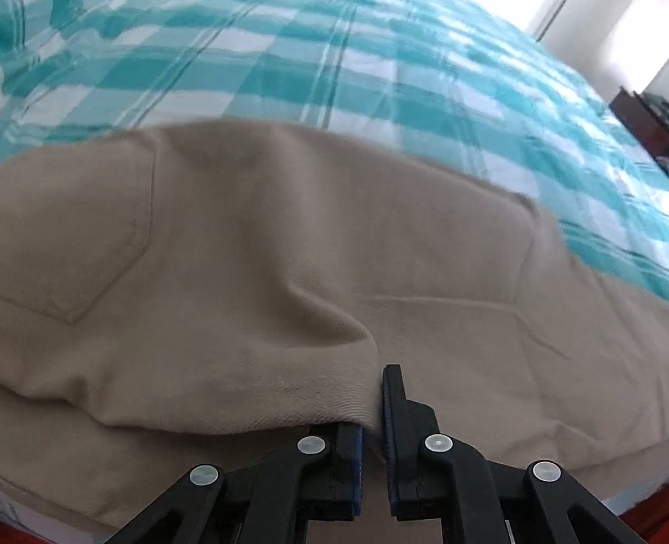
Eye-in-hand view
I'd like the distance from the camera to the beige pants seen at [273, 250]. About 0.18 meters
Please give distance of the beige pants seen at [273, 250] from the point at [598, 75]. About 3.59 meters
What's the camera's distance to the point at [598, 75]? About 2.13 meters
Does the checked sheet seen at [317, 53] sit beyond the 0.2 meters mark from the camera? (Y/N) Y
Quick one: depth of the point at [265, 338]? About 0.16 meters
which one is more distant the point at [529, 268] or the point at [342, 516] The point at [529, 268]
